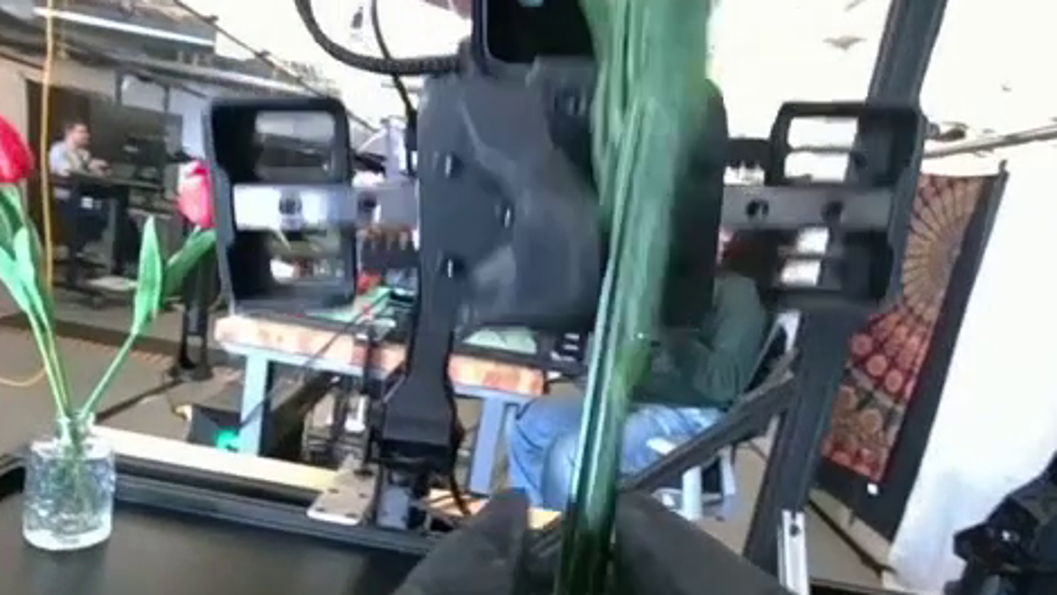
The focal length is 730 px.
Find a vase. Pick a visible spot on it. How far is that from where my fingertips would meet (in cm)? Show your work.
Where the fingertips would meet: pixel (579, 528), depth ~ 11.0 cm
Vase: pixel (68, 496), depth ~ 60.0 cm
Forward = object depth - fingertip depth = 60.0 - 11.0 = 49.0 cm
Right of the fingertips ~ -37.7 cm
Down from the fingertips ~ 6.1 cm
Total distance = sqrt(forward**2 + right**2 + down**2) = sqrt(49.0**2 + (-37.7)**2 + 6.1**2) = 62.1 cm
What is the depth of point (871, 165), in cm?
18.9
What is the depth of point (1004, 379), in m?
2.600
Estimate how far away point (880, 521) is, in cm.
315.8
